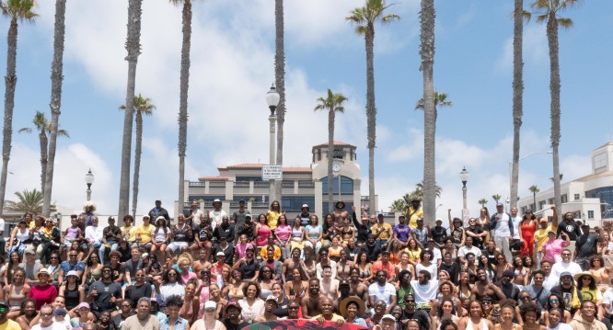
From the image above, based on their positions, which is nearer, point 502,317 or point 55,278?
point 502,317

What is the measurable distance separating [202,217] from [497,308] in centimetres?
1012

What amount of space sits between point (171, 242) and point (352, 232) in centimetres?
442

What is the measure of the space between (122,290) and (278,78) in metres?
15.4

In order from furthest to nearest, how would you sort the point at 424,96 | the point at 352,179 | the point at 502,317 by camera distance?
the point at 352,179 → the point at 424,96 → the point at 502,317

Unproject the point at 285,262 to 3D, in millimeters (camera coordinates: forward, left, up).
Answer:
(12076, 444, -2043)

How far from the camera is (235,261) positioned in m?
13.0

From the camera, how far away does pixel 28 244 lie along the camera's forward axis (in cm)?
1377

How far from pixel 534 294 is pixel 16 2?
2759 centimetres

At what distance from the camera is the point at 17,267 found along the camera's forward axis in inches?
396

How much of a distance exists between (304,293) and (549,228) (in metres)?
7.48

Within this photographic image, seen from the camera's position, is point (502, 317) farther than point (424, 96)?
No

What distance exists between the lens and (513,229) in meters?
14.9

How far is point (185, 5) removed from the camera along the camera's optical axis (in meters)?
28.8

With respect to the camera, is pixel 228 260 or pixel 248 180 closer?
pixel 228 260

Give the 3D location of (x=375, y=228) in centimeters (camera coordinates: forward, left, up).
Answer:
(1459, -174, -160)

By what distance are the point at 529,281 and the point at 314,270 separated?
13.5 feet

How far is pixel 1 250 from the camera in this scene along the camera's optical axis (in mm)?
14374

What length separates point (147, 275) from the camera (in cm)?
1113

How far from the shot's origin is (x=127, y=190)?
2108 centimetres

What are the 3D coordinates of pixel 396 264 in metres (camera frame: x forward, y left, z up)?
(12.20, -1.87, -2.09)

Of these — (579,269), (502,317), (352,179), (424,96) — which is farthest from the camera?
(352,179)

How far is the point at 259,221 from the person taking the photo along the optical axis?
15.0m
